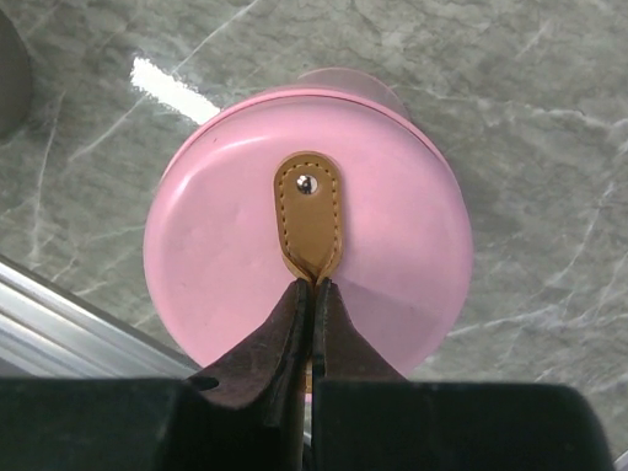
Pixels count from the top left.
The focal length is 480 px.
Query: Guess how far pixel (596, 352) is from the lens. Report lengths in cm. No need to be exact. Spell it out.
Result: Thirty-six centimetres.
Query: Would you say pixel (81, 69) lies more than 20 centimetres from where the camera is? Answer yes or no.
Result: Yes.
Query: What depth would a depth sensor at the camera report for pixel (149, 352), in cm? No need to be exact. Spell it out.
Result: Forty-one centimetres.
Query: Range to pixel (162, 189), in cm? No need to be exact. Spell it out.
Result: Fourteen centimetres.
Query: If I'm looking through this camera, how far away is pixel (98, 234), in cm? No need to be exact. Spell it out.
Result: Thirty-seven centimetres.
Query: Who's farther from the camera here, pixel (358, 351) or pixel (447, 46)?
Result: Pixel (447, 46).
